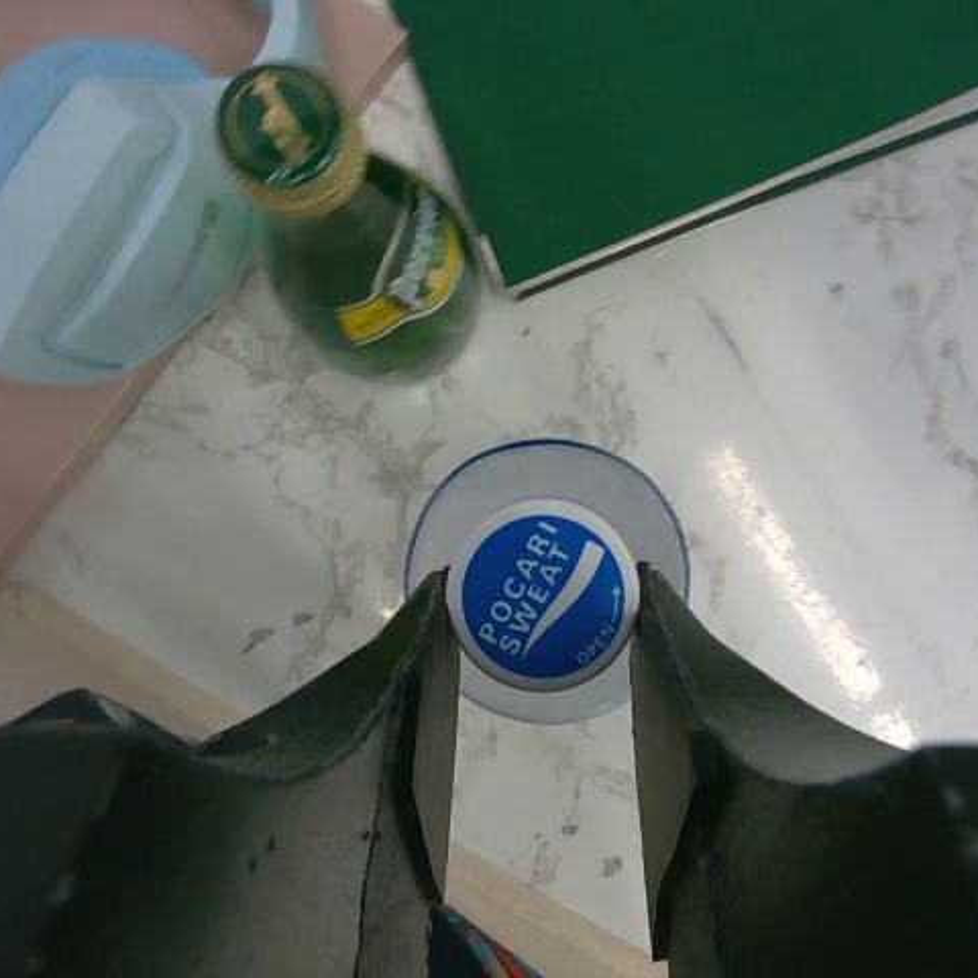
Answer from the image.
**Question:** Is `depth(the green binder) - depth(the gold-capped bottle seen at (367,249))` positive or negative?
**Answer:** positive

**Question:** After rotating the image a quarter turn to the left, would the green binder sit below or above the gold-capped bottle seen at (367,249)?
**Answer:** above

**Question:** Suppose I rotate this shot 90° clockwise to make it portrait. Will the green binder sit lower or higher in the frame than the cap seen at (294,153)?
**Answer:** lower

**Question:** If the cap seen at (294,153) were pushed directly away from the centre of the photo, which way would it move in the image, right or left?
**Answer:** left

